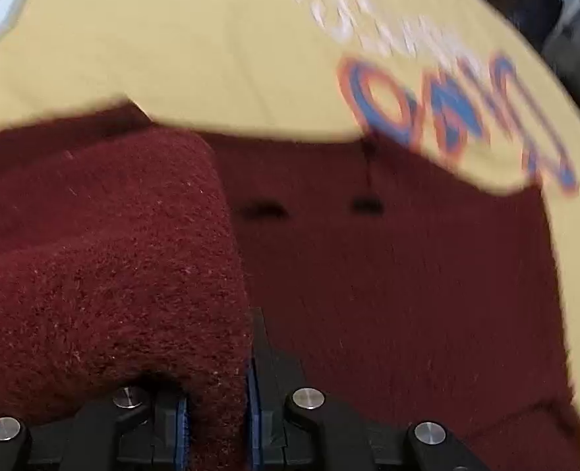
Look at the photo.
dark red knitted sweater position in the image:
(397, 284)
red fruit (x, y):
Not found.
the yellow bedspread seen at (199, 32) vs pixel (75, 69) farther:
The yellow bedspread seen at (199, 32).
